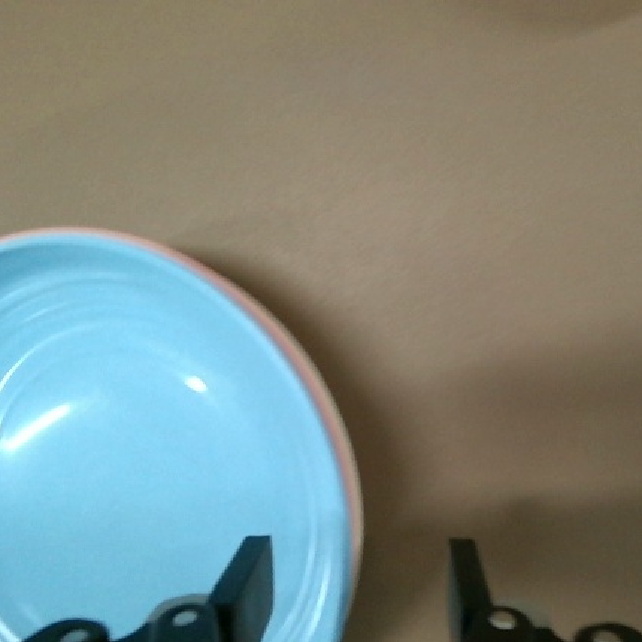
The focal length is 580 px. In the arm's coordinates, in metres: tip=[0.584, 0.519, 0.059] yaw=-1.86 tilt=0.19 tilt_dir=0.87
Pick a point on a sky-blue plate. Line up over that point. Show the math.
Sky-blue plate: at (114, 477)
Going straight down, the gripper lands at: (398, 510)
Gap right in the picture ~ -0.117 m
Gap up in the picture ~ 0.010 m
Picture right, in the arm's axes = (cos(yaw), sin(yaw)) = (cos(-1.86), sin(-1.86)) = (-0.285, -0.958)
Picture up, in the arm's axes = (-sin(yaw), cos(yaw)) = (0.958, -0.285)
Move = gap right * picture right + gap up * picture up = -0.117 * (-0.285, -0.958) + 0.010 * (0.958, -0.285) = (0.043, 0.109) m
Goal = tip + move = (0.584, 0.519) + (0.043, 0.109) = (0.627, 0.628) m
Length of the move = sqrt(0.043**2 + 0.109**2) = 0.117 m
Lined up already (within 0.02 m)? 0.117 >= 0.02, so no
